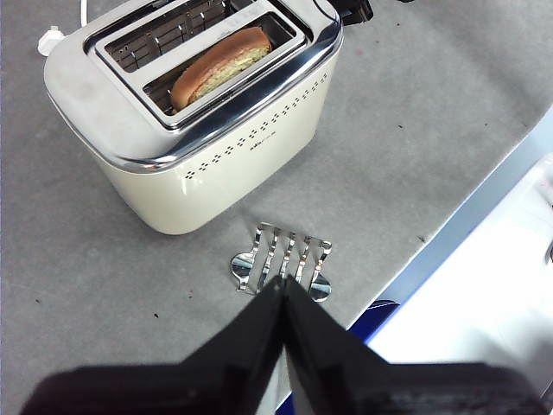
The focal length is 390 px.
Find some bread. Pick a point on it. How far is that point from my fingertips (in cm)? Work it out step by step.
Where the fingertips would meet: pixel (282, 287), depth ≈ 13.3 cm
Bread: pixel (222, 65), depth ≈ 31.1 cm
Forward = object depth - fingertip depth = 31.1 - 13.3 = 17.8 cm
Right of the fingertips ≈ -4.8 cm
Down from the fingertips ≈ -14.0 cm
Straight-line distance = √(forward² + right² + down²) = √(17.8² + (-4.8)² + (-14.0)²) = 23.1 cm
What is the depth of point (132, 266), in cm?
43.7
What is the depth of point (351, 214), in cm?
48.7
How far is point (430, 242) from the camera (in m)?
0.487
